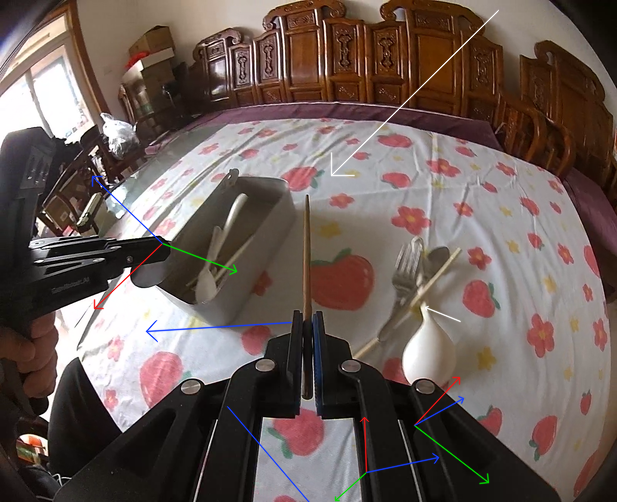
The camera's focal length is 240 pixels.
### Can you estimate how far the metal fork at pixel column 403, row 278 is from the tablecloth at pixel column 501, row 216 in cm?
Close to 22.5 cm.

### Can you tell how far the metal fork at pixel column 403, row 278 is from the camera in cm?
Around 25.5 cm.

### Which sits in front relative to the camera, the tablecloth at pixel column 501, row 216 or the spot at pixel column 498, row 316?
The spot at pixel column 498, row 316 is closest.

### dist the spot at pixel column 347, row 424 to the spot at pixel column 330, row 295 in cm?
Somewhere around 13.7 cm.

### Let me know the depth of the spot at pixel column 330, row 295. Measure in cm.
Estimated at 25.8 cm.

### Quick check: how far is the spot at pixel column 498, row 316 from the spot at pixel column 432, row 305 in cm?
8.9 cm

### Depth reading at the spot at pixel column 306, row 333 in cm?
11.0 cm from the camera.

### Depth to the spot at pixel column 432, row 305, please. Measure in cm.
I'd estimate 22.9 cm.

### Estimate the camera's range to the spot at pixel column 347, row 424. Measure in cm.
Around 17.3 cm.

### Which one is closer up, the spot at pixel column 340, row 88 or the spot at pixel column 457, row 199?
The spot at pixel column 457, row 199.

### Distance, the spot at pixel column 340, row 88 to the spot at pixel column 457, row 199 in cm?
About 107.0 cm, straight-line.

